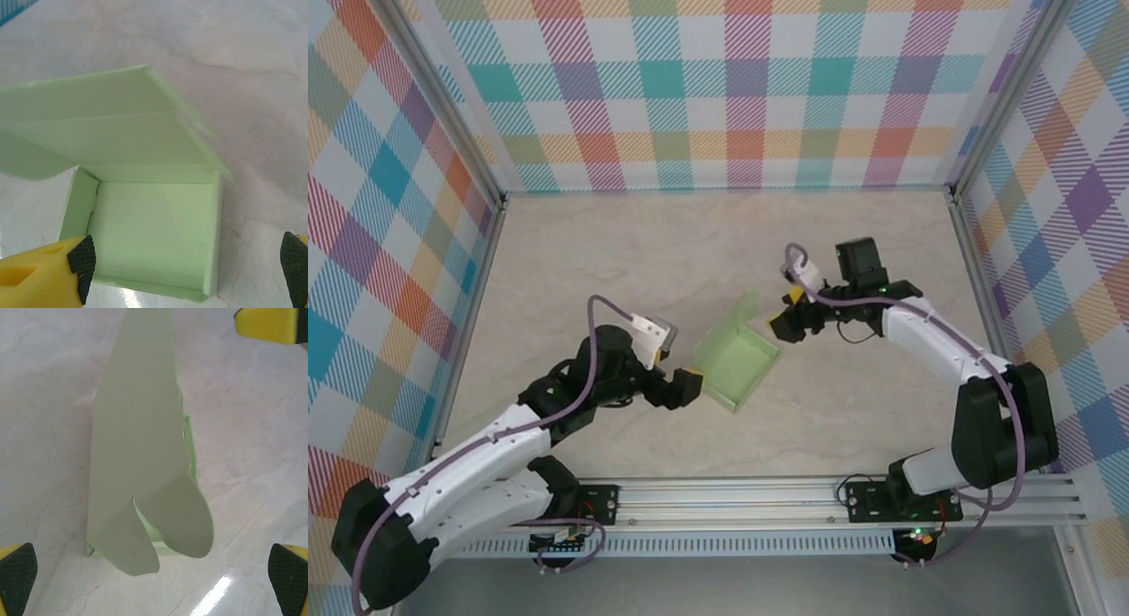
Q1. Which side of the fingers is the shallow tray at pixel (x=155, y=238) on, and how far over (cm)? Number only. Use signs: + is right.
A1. -3.1

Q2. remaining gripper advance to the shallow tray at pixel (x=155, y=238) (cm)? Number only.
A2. 12.1

